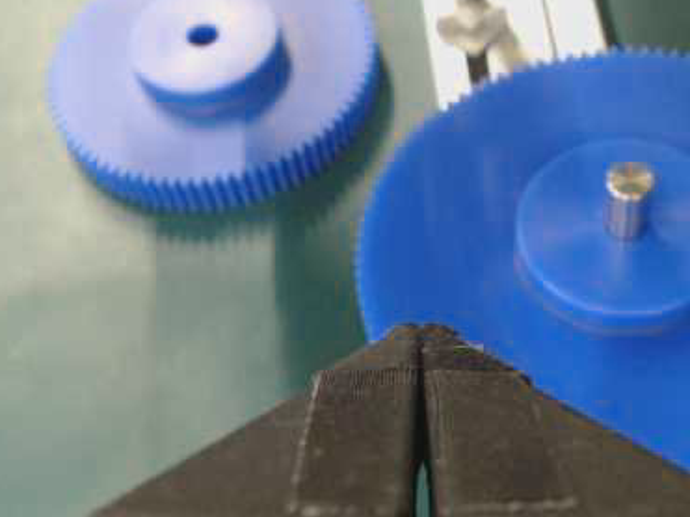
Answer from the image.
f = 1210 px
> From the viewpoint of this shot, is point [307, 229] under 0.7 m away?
Yep.
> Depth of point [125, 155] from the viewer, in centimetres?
41.4 cm.
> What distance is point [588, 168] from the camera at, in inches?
12.9 in.
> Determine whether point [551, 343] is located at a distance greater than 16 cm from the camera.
Yep.
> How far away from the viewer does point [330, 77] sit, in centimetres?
42.3 cm.
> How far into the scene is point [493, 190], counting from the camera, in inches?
13.4 in.
